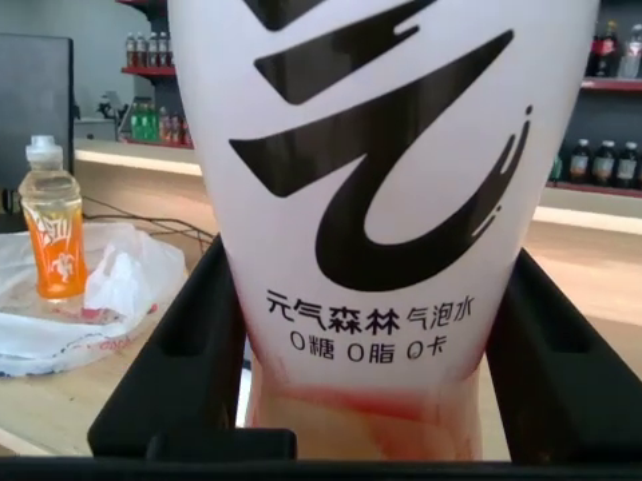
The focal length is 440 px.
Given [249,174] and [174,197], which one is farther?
[174,197]

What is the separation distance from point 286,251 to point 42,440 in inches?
17.04

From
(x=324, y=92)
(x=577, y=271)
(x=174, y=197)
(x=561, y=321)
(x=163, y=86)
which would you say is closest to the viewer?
(x=324, y=92)

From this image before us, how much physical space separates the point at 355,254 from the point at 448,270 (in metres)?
0.02

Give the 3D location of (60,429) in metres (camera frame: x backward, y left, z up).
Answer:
(-0.396, 0.236, -0.172)

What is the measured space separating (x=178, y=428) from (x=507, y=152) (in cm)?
6.3

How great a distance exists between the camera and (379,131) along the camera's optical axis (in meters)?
0.06

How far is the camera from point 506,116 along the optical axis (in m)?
0.06

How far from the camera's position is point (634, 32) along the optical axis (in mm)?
1569

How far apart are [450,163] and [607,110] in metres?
2.09

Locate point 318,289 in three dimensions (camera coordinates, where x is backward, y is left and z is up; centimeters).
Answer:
(-7.4, 0.0, -0.8)

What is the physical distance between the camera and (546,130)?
64mm

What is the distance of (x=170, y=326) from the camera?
84 mm

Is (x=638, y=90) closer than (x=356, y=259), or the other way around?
(x=356, y=259)

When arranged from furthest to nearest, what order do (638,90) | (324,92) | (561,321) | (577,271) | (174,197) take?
1. (638,90)
2. (174,197)
3. (577,271)
4. (561,321)
5. (324,92)

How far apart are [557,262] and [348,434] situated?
0.60m

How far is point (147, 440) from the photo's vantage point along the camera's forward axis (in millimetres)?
64

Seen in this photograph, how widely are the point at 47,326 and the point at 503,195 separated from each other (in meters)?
0.51

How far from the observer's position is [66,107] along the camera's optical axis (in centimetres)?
79.7

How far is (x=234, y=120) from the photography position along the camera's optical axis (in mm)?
63

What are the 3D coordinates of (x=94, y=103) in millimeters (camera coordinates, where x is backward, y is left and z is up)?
(-2570, 1336, 810)

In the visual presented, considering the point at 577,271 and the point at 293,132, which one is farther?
the point at 577,271

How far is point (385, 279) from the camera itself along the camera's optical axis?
0.234 ft
